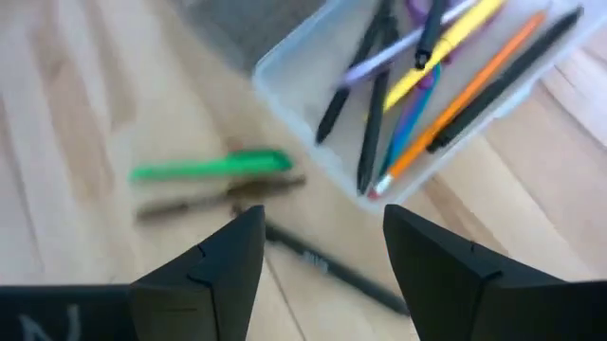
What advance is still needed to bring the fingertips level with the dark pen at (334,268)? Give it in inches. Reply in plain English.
Only counting the approach direction, the dark pen at (334,268) is forward of the fingertip plane by 2.9 in.
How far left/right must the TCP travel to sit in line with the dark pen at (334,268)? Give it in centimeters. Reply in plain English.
The left/right gap between the gripper fingers and the dark pen at (334,268) measures 1.1 cm to the right.
